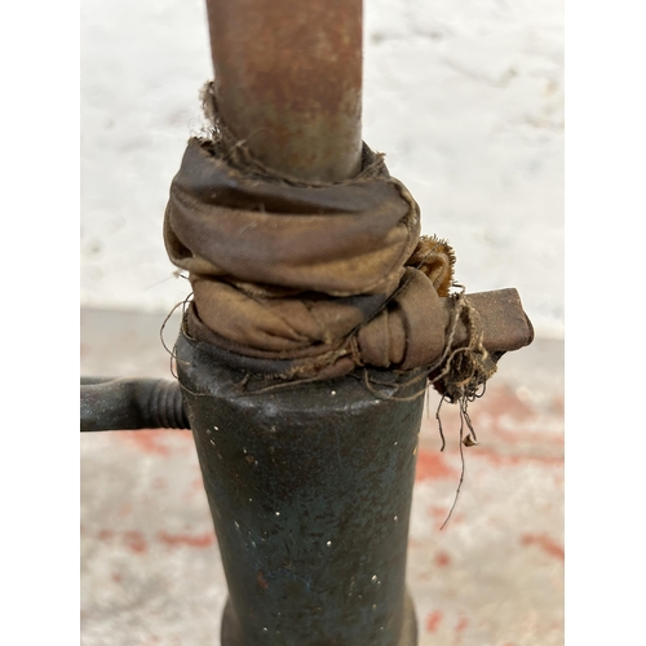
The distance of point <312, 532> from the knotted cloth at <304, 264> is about 8.3 cm.
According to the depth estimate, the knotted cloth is 21.7 cm from the camera.
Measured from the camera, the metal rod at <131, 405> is 29.6 cm away.
